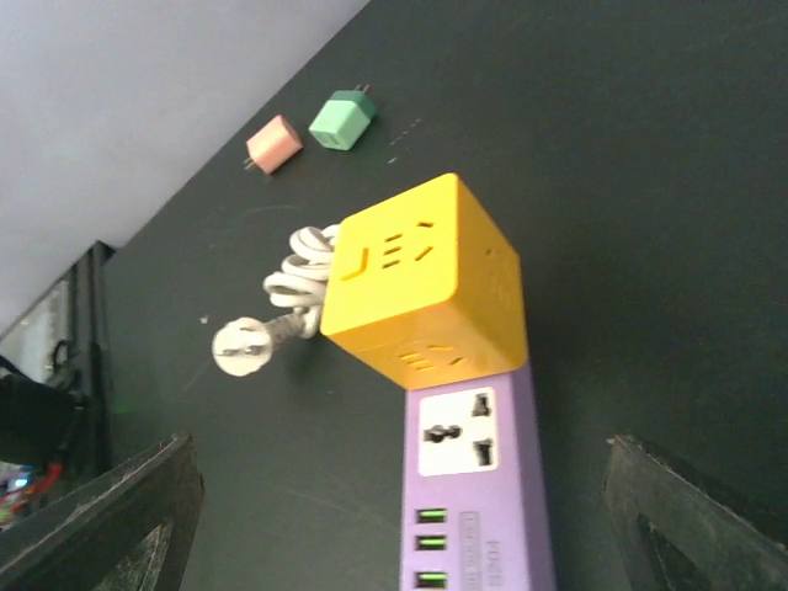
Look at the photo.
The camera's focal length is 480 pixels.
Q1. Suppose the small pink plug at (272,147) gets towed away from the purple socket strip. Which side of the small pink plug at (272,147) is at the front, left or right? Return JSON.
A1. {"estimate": "left"}

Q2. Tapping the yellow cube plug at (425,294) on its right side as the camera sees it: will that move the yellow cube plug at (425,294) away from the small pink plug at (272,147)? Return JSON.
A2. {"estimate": "no"}

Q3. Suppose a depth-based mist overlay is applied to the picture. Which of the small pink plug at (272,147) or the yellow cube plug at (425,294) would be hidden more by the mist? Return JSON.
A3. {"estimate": "the small pink plug"}

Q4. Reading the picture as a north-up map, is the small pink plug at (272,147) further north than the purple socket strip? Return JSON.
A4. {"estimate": "yes"}

